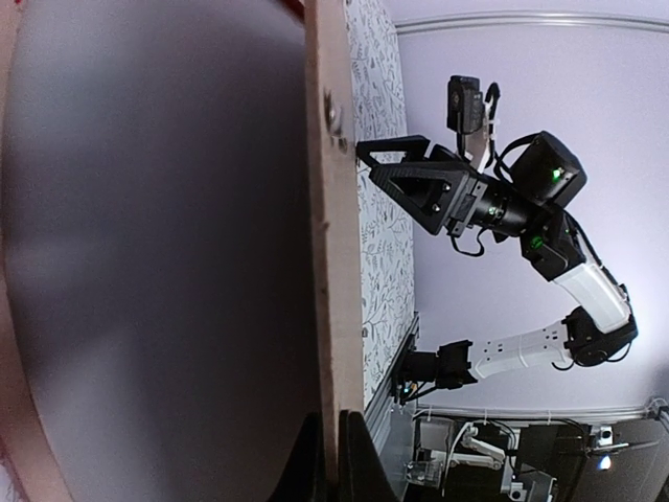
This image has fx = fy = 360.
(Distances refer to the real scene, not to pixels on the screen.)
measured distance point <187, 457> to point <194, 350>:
2.3 inches
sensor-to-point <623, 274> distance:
26.3 inches
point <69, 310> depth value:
4.2 inches
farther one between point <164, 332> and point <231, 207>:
point <231, 207>
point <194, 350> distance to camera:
6.7 inches
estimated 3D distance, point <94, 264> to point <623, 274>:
38.5 inches
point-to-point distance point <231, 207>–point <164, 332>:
3.2 inches
